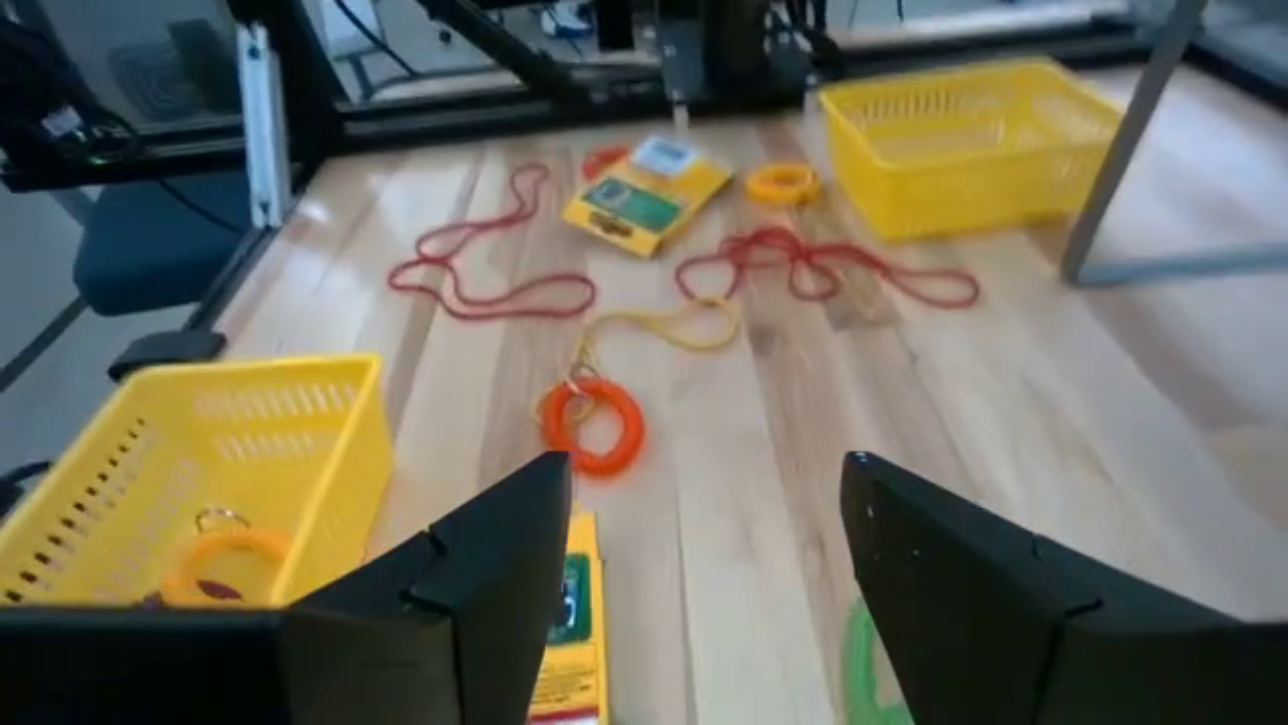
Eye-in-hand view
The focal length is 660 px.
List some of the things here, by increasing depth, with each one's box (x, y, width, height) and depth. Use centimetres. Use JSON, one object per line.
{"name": "yellow crayon box", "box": [529, 512, 81, 213], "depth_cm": 21.4}
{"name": "orange ring", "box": [161, 528, 129, 78], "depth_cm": 23.7}
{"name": "yellow plastic basket", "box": [0, 354, 392, 252], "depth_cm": 29.7}
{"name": "orange ring", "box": [541, 377, 103, 100], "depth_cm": 29.7}
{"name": "yellow string", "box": [570, 296, 171, 127], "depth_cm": 35.7}
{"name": "red string", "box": [674, 226, 306, 84], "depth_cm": 40.0}
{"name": "yellow crayon box", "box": [564, 135, 167, 123], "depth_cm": 42.5}
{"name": "yellow plastic basket", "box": [821, 58, 300, 184], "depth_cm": 45.2}
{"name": "red string", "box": [386, 163, 212, 159], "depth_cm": 49.4}
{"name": "blue chair", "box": [72, 171, 180, 145], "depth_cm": 108.9}

